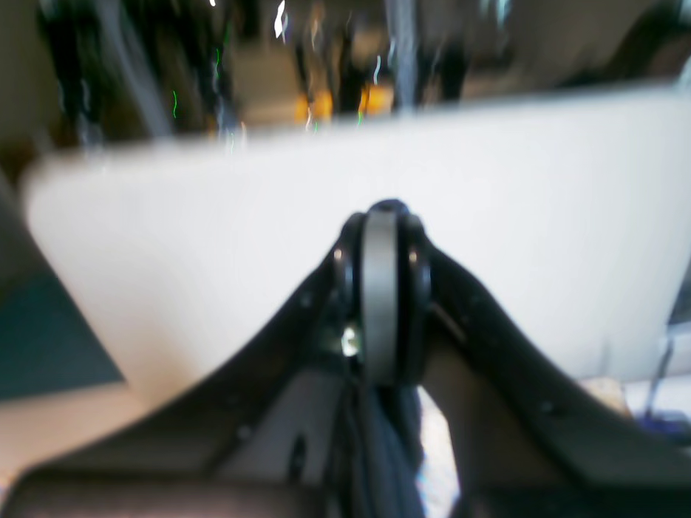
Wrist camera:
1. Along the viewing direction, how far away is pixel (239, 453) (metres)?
0.051
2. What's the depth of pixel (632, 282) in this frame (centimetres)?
48.6
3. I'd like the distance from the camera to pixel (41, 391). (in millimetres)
838
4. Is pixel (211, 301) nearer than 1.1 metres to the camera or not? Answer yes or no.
Yes
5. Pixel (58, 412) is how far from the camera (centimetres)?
77.8
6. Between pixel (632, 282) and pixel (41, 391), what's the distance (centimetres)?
103.9
